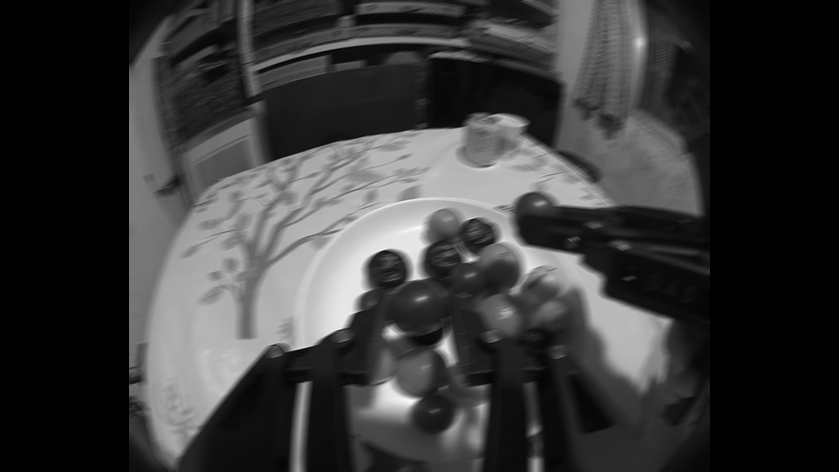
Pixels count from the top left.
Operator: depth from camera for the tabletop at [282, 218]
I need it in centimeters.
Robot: 28.2
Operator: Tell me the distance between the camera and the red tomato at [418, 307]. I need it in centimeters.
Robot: 10.1
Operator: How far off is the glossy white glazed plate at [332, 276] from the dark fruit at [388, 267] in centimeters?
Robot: 5.3
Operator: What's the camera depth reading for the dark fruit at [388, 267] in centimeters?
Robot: 19.7
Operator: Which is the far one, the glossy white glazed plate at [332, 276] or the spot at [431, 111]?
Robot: spot at [431, 111]
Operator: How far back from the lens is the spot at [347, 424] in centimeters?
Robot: 4.4
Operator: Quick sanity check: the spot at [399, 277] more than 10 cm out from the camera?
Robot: Yes.
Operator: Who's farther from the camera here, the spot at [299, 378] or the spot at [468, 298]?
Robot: spot at [468, 298]
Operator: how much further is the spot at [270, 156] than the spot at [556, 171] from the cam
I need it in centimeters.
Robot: 55.7
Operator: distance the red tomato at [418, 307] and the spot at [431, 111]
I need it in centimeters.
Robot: 116.1
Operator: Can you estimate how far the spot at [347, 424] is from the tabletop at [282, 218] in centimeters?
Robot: 30.7
